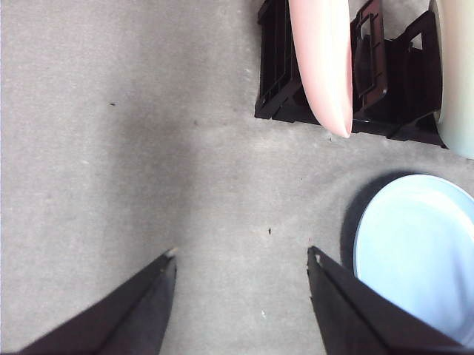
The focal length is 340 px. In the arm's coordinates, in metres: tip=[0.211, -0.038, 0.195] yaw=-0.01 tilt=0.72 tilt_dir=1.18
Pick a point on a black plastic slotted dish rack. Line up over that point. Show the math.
Black plastic slotted dish rack: pixel (397, 84)
Where the gripper would land: (179, 272)
Offset right in the picture ≈ 0.223 m
Offset up in the picture ≈ 0.200 m
Picture right, in the arm's axes = (cos(yaw), sin(yaw)) = (cos(-0.01), sin(-0.01)) = (1.000, -0.010)
Picture up, in the arm's axes = (-sin(yaw), cos(yaw)) = (0.010, 1.000)
Move = offset right * picture right + offset up * picture up = 0.223 * (1.000, -0.010) + 0.200 * (0.010, 1.000) = (0.225, 0.198) m
Goal = tip + move = (0.211, -0.038) + (0.225, 0.198) = (0.436, 0.160) m
Length of the move = sqrt(0.225^2 + 0.198^2) = 0.300 m
Lined up before the move (within 0.02 m)? 0.300 >= 0.02, so no
